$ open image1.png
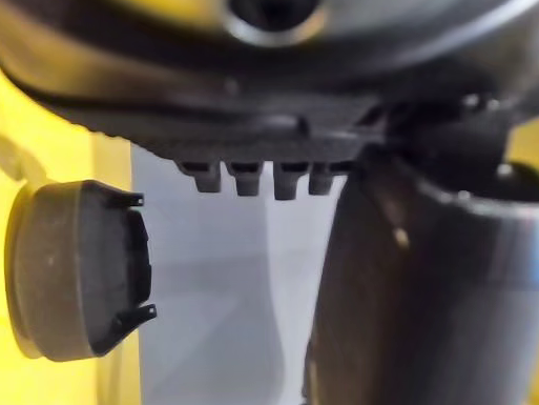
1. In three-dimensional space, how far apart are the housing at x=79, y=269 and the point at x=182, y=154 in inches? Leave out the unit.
7.8
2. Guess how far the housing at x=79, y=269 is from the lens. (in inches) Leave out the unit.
8.7
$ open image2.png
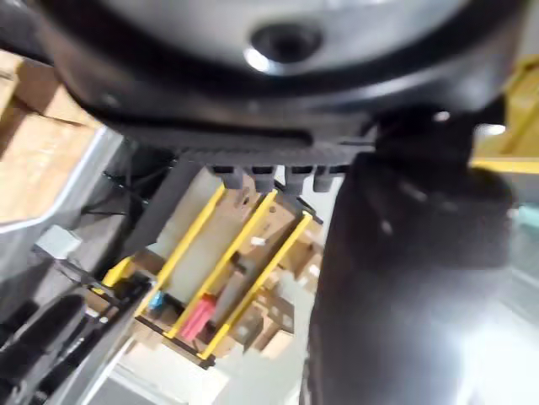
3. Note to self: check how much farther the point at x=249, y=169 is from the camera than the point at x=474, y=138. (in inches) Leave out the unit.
2.0
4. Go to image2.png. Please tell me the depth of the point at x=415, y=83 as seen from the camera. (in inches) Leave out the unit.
1.8
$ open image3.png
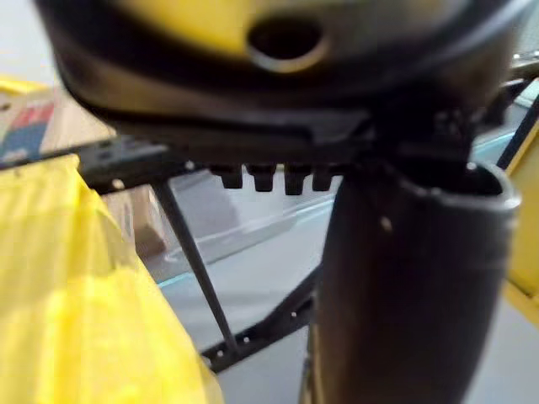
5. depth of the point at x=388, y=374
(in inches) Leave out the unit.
2.2
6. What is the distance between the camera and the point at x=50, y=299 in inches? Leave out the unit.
4.3
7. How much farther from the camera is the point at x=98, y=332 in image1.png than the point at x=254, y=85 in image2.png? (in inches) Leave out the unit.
7.6
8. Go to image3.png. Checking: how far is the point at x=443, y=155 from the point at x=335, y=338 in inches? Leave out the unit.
1.9
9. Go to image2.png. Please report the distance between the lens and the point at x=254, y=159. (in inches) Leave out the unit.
2.7
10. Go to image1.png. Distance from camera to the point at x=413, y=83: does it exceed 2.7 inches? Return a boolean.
False
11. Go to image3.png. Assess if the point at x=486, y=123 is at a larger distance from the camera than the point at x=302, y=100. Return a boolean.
True
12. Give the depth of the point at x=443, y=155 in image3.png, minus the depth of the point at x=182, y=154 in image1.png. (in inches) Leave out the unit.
-0.8
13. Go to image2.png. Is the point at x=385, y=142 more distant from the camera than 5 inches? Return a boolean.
False
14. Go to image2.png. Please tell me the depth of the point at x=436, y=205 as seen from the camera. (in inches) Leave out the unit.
1.8
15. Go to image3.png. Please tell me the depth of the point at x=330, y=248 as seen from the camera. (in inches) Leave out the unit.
2.6
